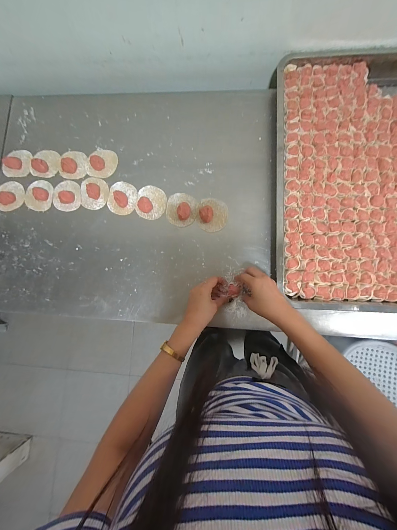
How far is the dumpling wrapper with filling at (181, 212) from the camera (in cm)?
52.1
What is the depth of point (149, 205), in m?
0.527
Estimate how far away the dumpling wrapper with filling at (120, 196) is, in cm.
53.6
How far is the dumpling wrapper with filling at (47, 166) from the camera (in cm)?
56.9
